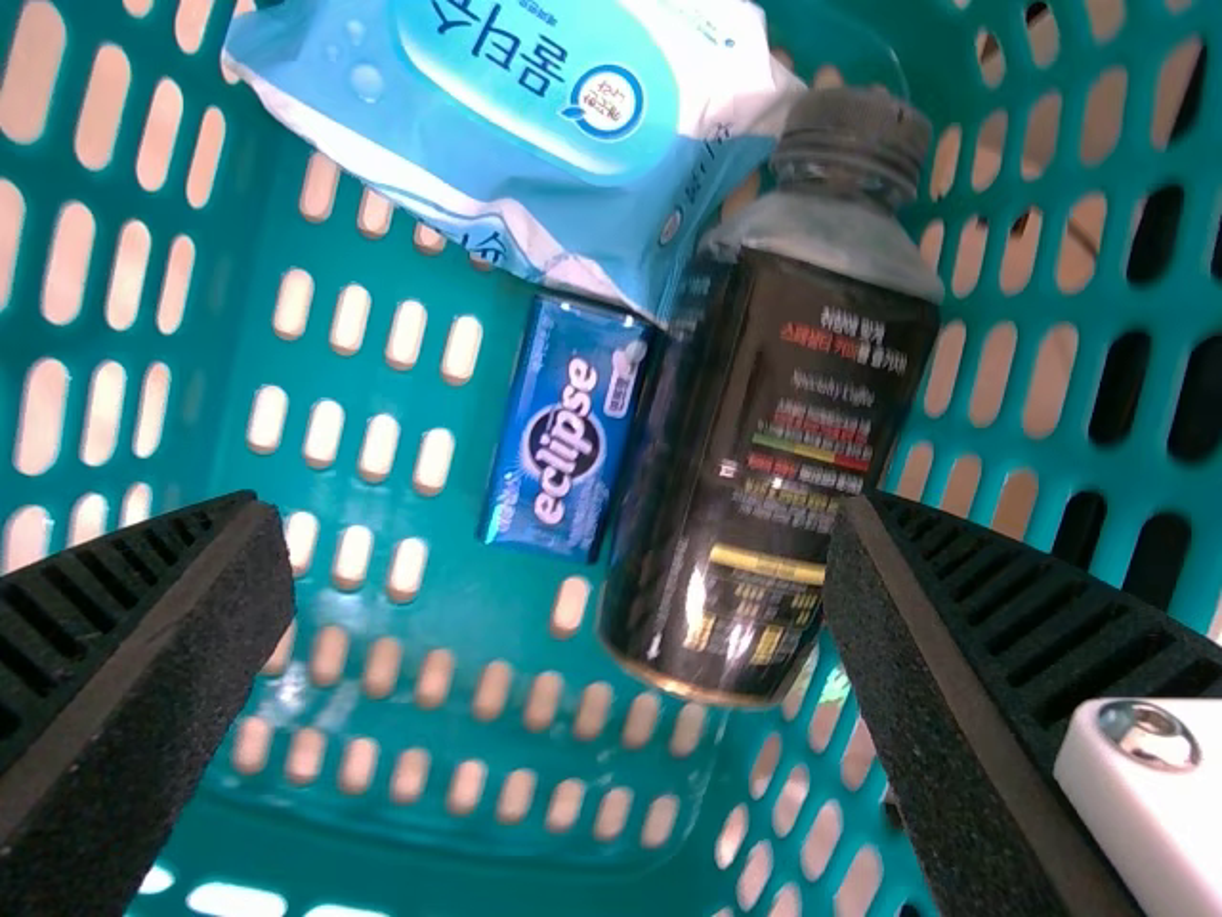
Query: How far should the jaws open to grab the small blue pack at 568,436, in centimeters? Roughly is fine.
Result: about 4 centimeters
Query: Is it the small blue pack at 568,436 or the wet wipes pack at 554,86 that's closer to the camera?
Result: the wet wipes pack
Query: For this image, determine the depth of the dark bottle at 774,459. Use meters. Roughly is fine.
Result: about 0.19 meters
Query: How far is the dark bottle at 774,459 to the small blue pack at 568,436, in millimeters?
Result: about 64 millimeters
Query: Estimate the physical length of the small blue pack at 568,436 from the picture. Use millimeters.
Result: about 75 millimeters
